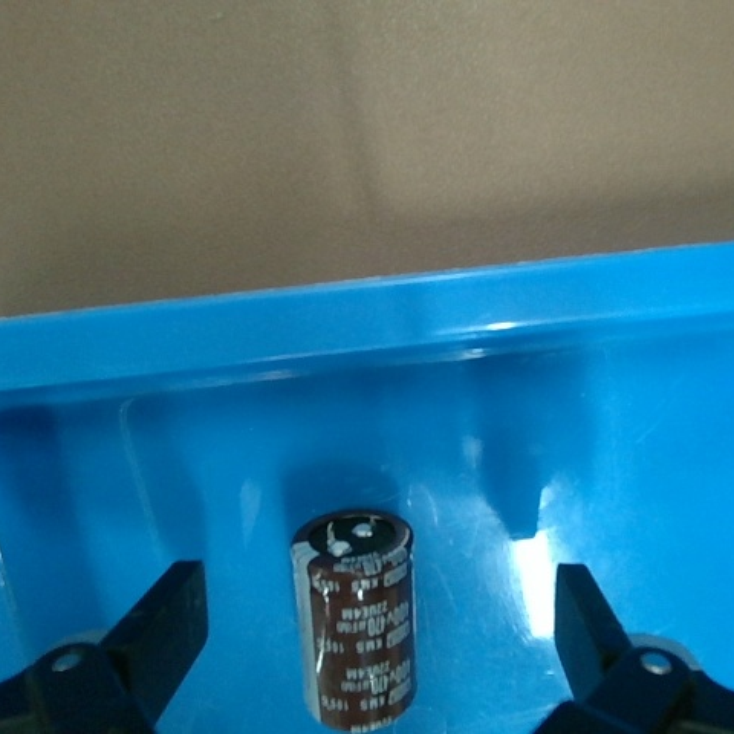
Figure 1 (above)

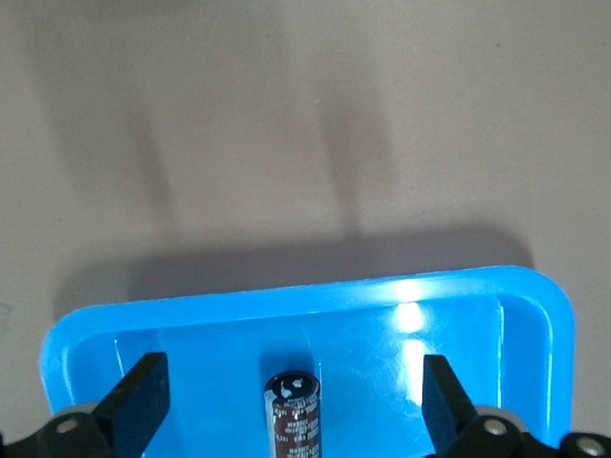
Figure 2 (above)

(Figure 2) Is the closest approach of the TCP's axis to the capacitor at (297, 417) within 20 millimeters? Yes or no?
No
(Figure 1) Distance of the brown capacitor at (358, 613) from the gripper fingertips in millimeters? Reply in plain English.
31 millimeters from the fingertips.
